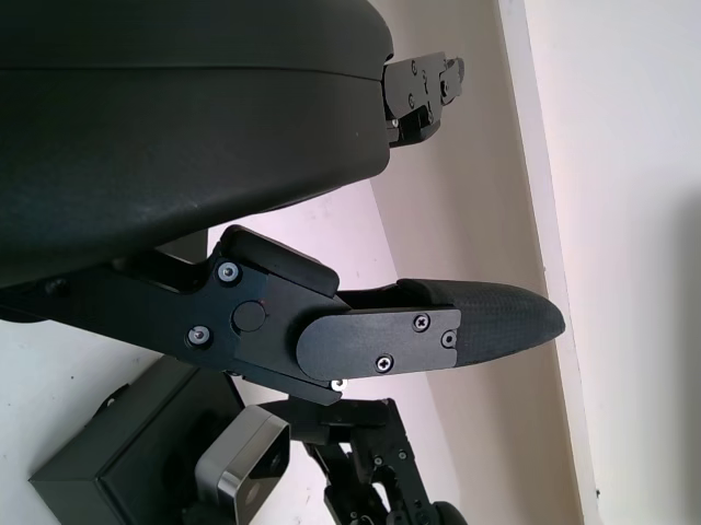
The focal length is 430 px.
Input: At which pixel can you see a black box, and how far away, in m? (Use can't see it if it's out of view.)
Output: <122, 465>, 0.175 m
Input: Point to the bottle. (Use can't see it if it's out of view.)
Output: can't see it
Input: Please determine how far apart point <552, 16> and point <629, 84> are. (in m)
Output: 0.133 m
